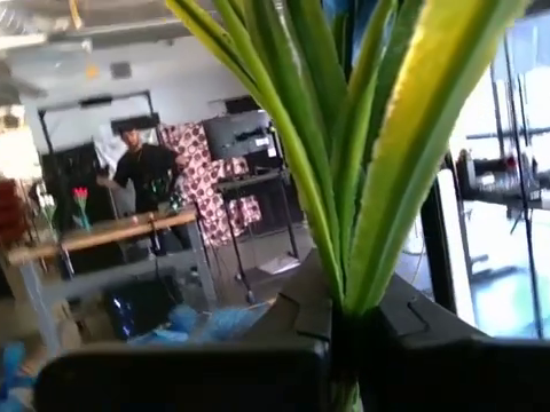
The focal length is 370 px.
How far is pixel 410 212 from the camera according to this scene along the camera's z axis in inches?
2.92

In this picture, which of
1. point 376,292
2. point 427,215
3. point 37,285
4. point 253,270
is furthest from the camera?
point 253,270

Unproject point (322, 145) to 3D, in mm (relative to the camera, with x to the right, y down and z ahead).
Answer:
(11, -14, 86)

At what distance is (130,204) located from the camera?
10.466 ft

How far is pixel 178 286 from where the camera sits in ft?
8.832

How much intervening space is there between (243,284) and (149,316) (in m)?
0.813

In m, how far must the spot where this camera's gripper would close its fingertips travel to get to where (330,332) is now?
0.049

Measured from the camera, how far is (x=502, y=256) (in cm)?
270.4

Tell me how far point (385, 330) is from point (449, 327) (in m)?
0.011

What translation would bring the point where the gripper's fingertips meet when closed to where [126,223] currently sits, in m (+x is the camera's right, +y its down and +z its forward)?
(-1.120, 0.113, 2.729)

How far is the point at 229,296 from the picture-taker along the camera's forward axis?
2.999m

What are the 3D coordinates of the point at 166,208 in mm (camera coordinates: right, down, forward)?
(-861, 21, 3025)

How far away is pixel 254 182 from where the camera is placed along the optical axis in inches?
123.54

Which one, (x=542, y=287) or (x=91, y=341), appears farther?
(x=91, y=341)

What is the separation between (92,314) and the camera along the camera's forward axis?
3034 millimetres

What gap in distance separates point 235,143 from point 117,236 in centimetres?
109.9

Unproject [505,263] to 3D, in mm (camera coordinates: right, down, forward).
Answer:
(1651, 413, 2578)

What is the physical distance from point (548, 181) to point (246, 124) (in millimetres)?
2074

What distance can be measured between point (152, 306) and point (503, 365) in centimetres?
279.2

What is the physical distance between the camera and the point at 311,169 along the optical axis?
85mm

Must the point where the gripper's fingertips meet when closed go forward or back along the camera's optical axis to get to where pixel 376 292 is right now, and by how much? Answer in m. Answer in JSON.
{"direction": "back", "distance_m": 0.035}

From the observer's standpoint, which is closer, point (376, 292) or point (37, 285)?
point (376, 292)

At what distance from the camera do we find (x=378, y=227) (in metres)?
0.076

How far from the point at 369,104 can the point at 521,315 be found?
2.368 meters

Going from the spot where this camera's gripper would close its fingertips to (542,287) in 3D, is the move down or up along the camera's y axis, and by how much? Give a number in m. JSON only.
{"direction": "down", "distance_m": 0.476}

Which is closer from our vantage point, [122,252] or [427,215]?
[427,215]

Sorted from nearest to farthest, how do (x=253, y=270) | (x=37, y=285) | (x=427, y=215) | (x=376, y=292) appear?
(x=376, y=292), (x=427, y=215), (x=37, y=285), (x=253, y=270)
